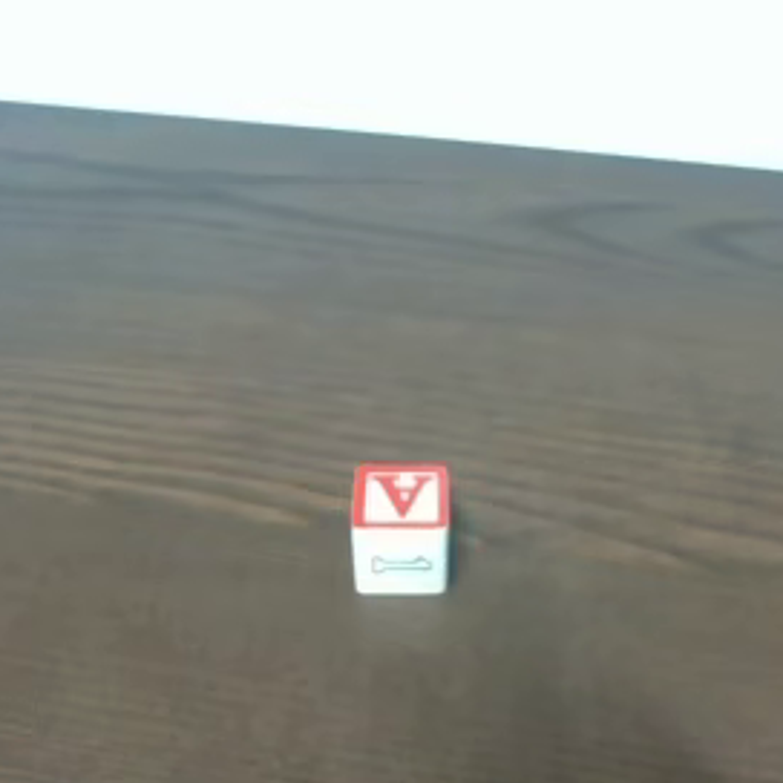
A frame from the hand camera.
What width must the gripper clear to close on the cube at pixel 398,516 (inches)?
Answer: 1.1 inches
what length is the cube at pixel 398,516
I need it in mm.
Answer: 42 millimetres
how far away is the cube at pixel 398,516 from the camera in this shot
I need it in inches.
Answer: 11.4 inches
